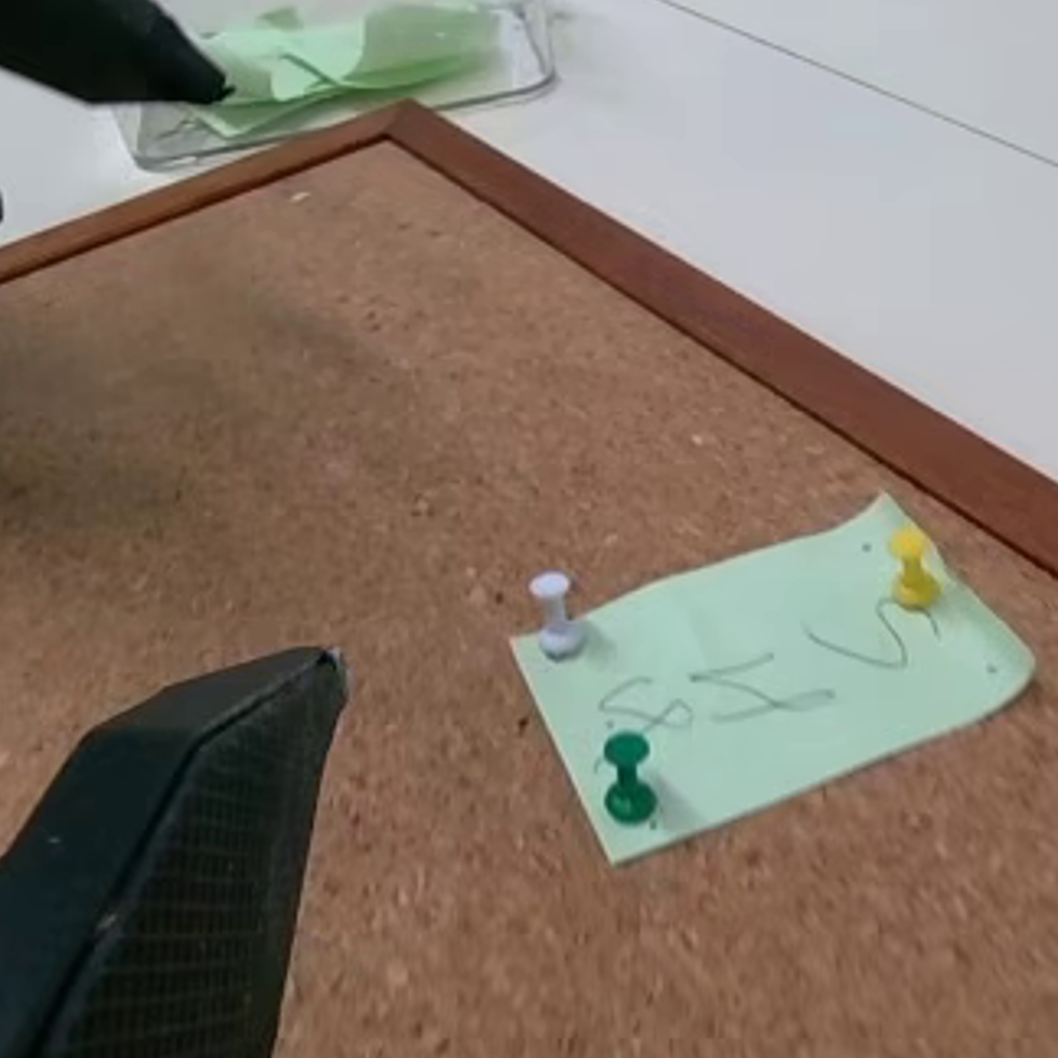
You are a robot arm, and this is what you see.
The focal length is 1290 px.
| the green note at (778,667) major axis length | 7 cm |
